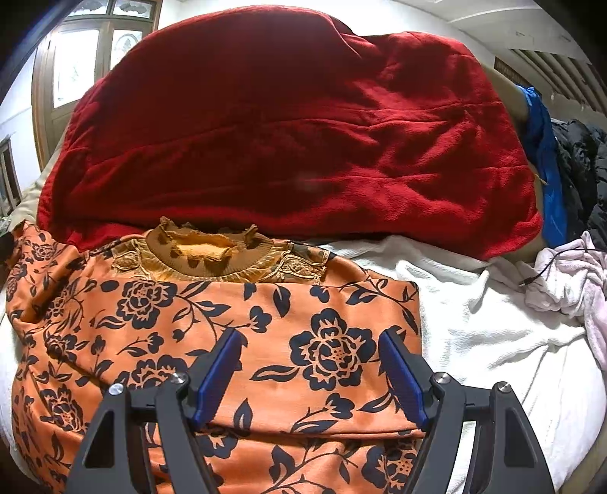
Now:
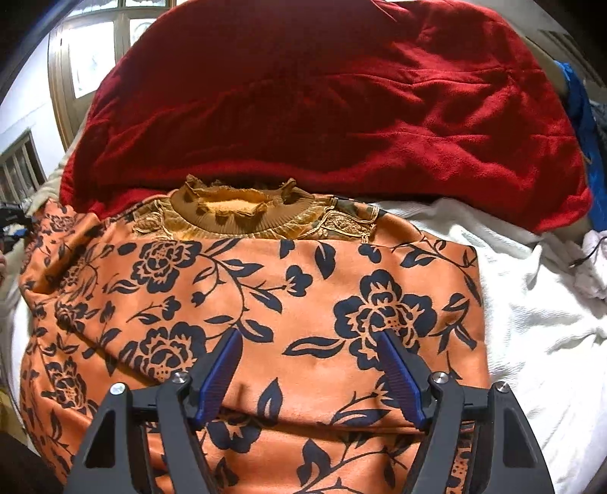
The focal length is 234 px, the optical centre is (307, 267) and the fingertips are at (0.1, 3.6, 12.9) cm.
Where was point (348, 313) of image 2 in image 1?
[301, 345]
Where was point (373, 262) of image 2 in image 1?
[322, 302]
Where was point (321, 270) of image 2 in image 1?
[279, 310]
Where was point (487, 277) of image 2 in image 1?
[427, 307]
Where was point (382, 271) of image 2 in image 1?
[330, 309]
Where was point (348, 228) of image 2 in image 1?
[302, 271]
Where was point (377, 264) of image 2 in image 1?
[326, 303]
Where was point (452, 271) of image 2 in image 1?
[392, 307]
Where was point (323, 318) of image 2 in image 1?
[281, 350]
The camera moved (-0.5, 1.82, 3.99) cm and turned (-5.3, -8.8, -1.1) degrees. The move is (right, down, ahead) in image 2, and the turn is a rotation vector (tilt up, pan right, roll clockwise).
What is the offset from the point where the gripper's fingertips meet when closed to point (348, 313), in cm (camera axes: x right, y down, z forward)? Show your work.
In image 1: (301, 345)
Lens distortion: too large to triangulate
Depth ~ 16.8 cm
Right of the camera = (x - centre x) * depth / focal length = (348 - 307) * 16.8 / 234 = 2.9 cm
Down from the camera = (y - centre y) * depth / focal length = (313 - 267) * 16.8 / 234 = 3.3 cm
Offset = (right, down, depth) - fingertips = (2.9, 3.3, 16.8) - (0.1, 3.6, 12.9) = (2.8, -0.3, 3.9) cm
Would closing now pinch that exact spot? no
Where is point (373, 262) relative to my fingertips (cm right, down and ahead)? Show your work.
In image 1: (322, 302)
Lens distortion: small
Without the rotation = (322, 302) rotated by (5.3, 8.8, 1.1) degrees = (358, 281)
Disparity in y = 281 - 262 = 19 px
Pixels from centre = 281 - 267 = 14 px
Depth = (focal length * move down - pixels from centre * move ahead) / disparity = (234 * 1.82 - 14 * 3.99) / 19 = (425.88 - 55.86) / 19 = 370.02 / 19 = 19.5 cm
Right of the camera ~ 5.7 cm
Down from the camera ~ -0.4 cm
Offset = (right, down, depth) - fingertips = (5.7, -0.4, 19.5) - (0.1, 3.6, 12.9) = (5.6, -4.0, 6.6) cm
Would closing now pinch that exact spot? no
